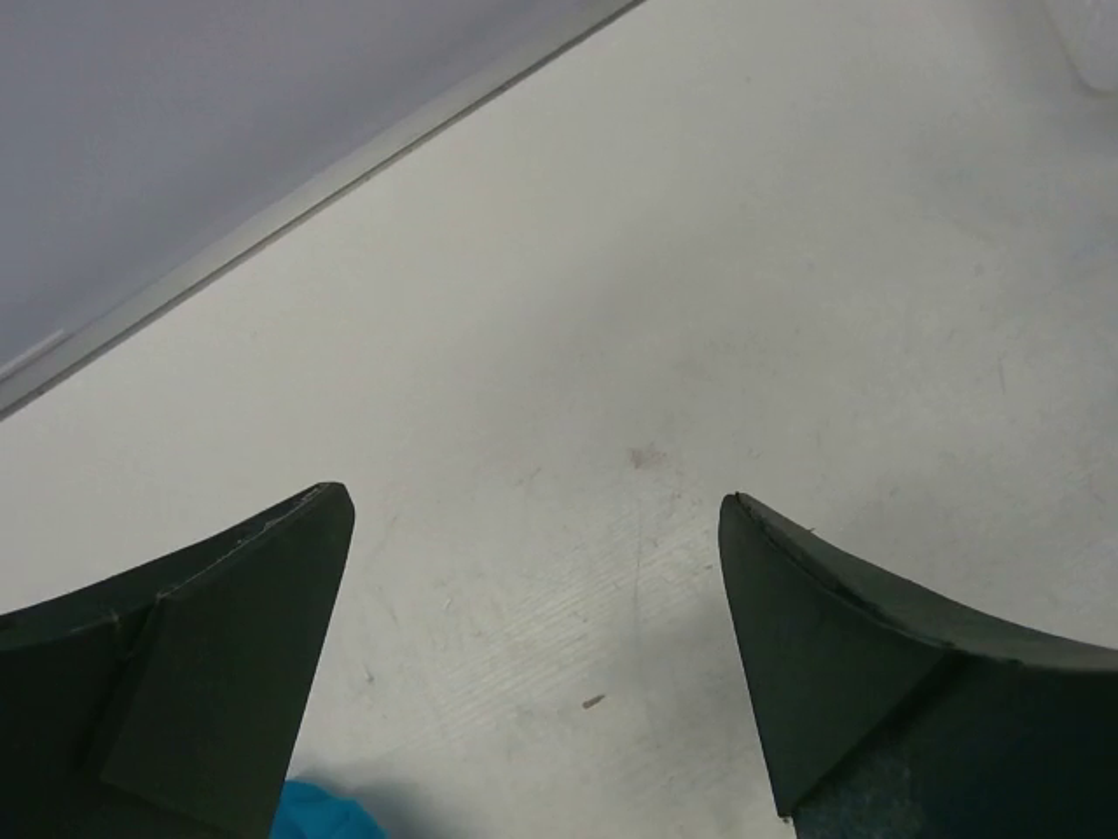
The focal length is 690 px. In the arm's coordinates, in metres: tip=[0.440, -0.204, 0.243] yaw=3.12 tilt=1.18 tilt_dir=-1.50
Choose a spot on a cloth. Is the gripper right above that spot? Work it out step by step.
Cloth: pixel (308, 813)
Where the gripper would land: (636, 578)
Error right in the picture ~ -0.158 m
Error up in the picture ~ -0.115 m
Picture right, in the arm's axes = (cos(yaw), sin(yaw)) = (cos(3.12), sin(3.12)) = (-1.000, 0.022)
Picture up, in the arm's axes = (-sin(yaw), cos(yaw)) = (-0.022, -1.000)
Move = error right * picture right + error up * picture up = -0.158 * (-1.000, 0.022) + (-0.115) * (-0.022, -1.000) = (0.161, 0.112) m
New position = tip + move = (0.440, -0.204) + (0.161, 0.112) = (0.601, -0.092) m
Distance to move = sqrt(0.161**2 + 0.112**2) = 0.196 m
Lined up (within 0.02 m)? 0.196 >= 0.02, so no
